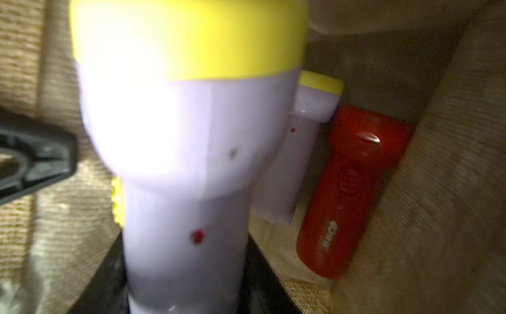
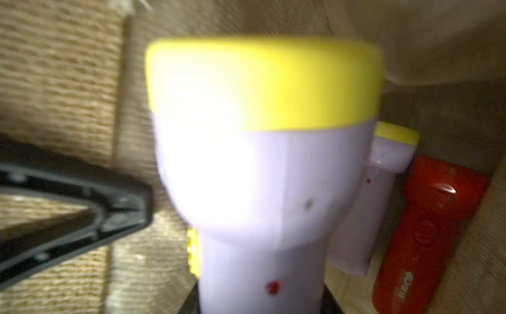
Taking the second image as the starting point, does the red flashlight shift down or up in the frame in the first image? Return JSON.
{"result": "up"}
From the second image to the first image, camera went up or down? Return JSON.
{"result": "down"}
